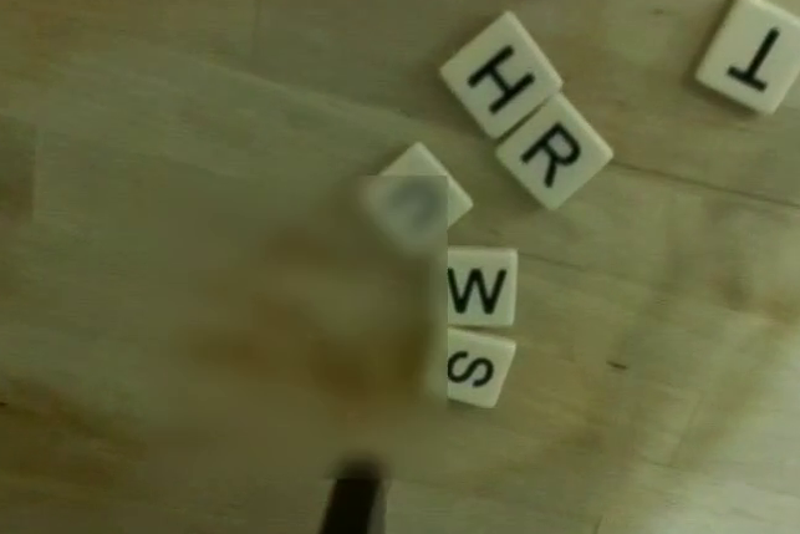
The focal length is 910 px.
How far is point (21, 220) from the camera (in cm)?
20.7
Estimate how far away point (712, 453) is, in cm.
23.9
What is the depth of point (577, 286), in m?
0.215
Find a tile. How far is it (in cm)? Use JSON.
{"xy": [499, 75], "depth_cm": 18.7}
